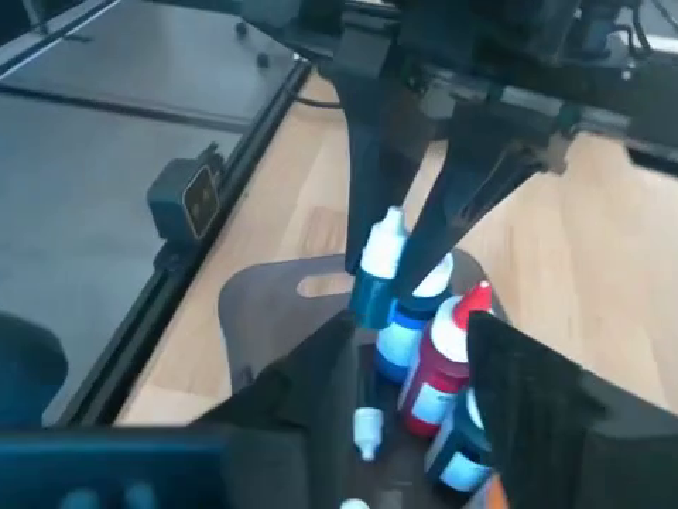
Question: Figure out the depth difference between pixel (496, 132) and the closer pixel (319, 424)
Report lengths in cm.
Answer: ~8.6 centimetres

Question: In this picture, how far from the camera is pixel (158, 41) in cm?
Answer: ~276.2 centimetres

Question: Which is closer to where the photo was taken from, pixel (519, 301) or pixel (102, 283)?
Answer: pixel (519, 301)

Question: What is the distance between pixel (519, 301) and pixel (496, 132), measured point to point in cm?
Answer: ~21.1 centimetres

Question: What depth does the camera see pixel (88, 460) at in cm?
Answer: ~3.6 centimetres

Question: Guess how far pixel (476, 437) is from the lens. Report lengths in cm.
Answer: ~18.3 centimetres

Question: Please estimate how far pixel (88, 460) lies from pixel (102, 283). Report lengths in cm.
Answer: ~168.8 centimetres

